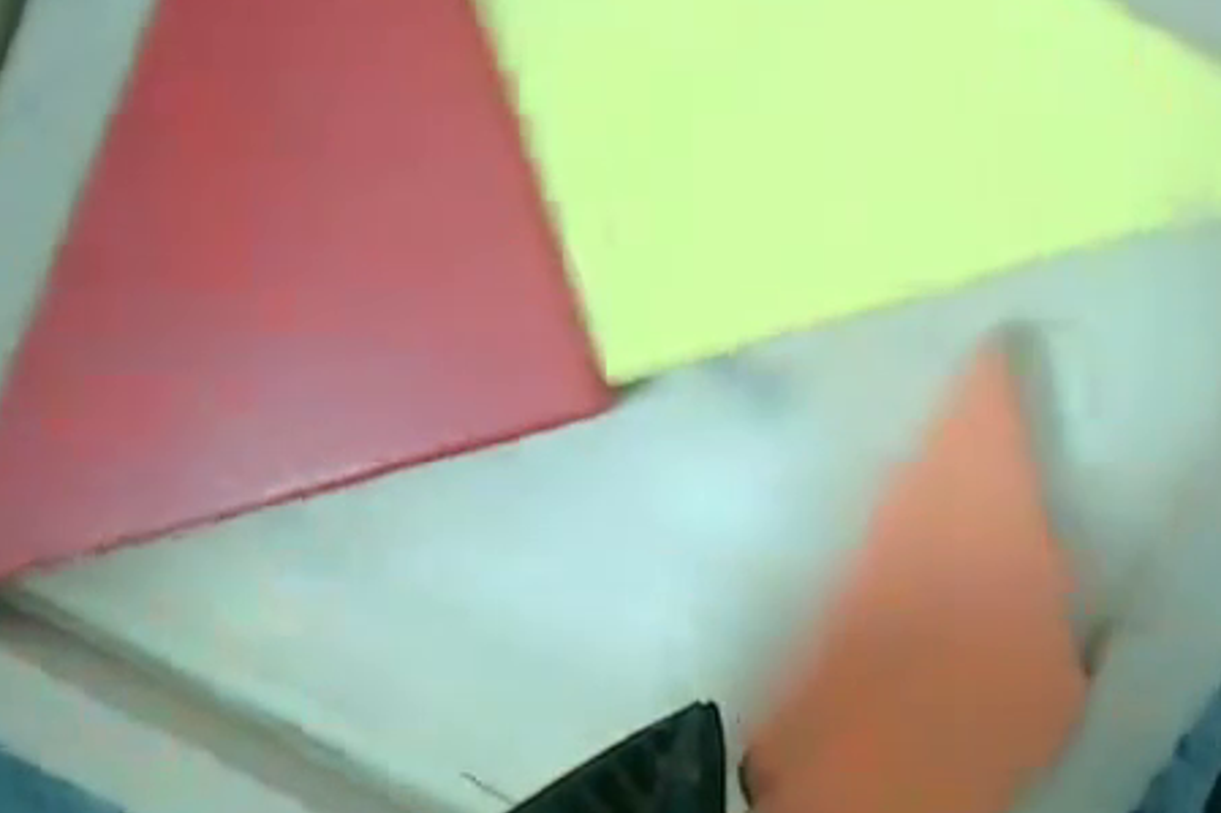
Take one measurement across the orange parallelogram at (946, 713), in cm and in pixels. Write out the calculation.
True span: about 3.1 cm
Opposite edges: (806, 626), (1046, 775)
Span in the image = sqrt((1046 - 806)^2 + (775 - 626)^2) = 282 px
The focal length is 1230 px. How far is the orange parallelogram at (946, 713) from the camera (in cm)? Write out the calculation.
Depth = focal length * true span / span in the image = 1230 * 3.1 / 282 = 13.5 cm
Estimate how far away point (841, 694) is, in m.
0.133
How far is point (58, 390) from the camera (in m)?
0.130
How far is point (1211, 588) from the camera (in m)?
0.128
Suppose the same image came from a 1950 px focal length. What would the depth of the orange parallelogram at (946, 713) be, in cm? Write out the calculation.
Depth = focal length * true span / span in the image = 1950 * 3.1 / 282 = 21.4 cm
